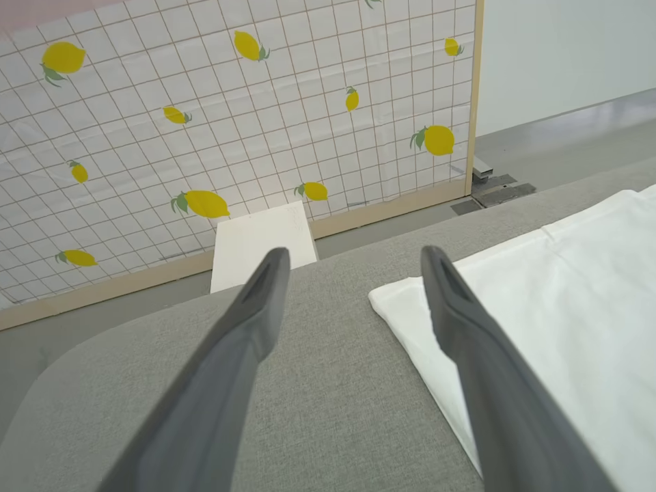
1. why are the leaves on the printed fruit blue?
they're green, not blue
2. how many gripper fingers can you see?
two
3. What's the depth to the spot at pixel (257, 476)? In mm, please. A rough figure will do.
As far as I can tell, the spot at pixel (257, 476) is 211 millimetres from the camera.
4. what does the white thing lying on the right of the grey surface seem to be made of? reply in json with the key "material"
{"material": "fabric"}
